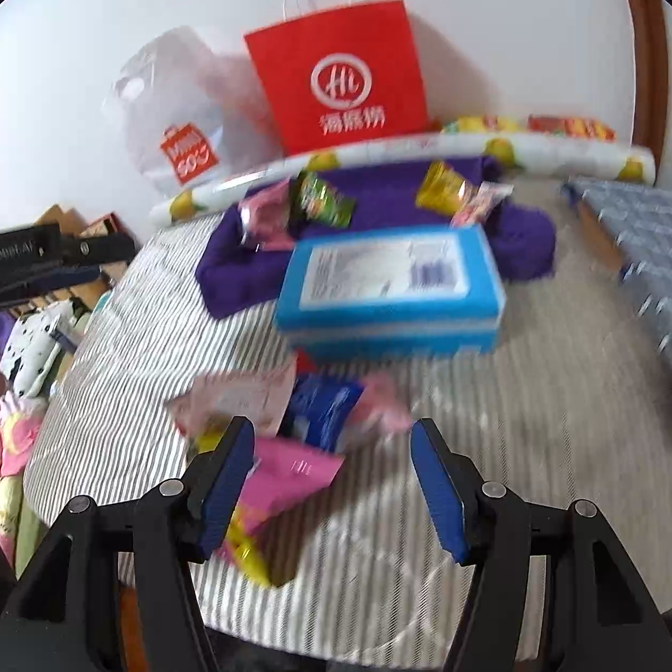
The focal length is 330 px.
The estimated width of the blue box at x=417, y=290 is 0.100 metres.
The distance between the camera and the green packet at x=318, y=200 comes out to 0.366 metres.
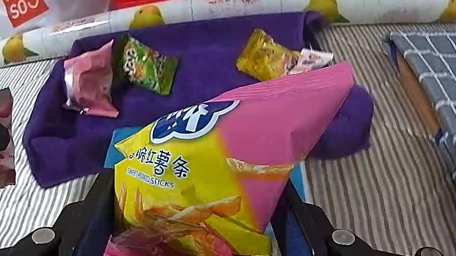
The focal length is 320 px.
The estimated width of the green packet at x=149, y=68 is 0.046 metres.
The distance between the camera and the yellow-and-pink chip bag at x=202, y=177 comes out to 0.089 metres.
